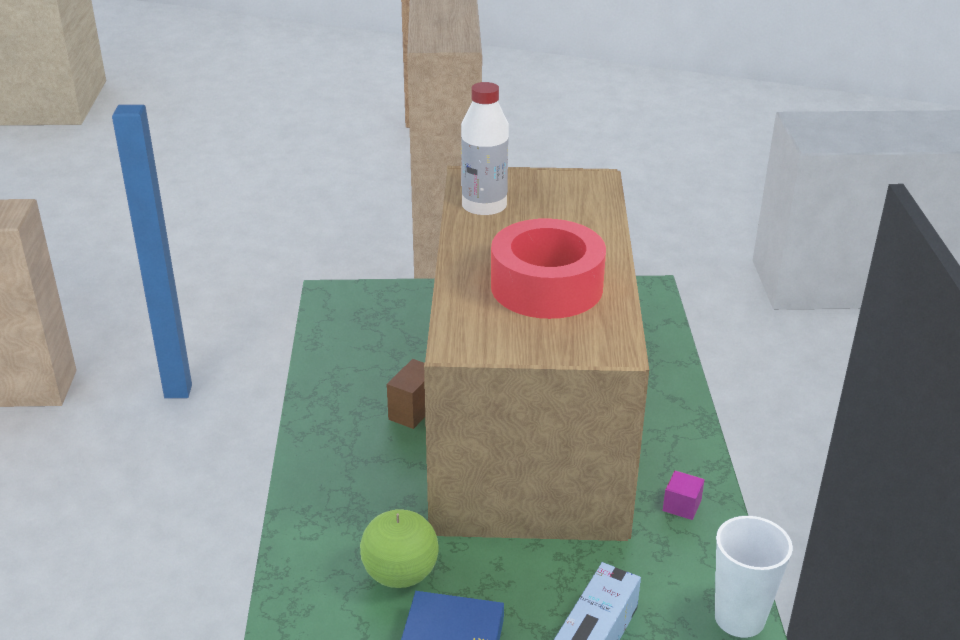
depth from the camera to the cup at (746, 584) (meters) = 1.07
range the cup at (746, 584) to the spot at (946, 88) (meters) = 3.59
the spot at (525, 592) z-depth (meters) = 1.17
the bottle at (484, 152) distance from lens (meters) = 1.30
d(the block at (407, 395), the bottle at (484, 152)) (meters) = 0.29
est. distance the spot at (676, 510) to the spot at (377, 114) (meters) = 3.07
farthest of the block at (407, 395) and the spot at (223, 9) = spot at (223, 9)
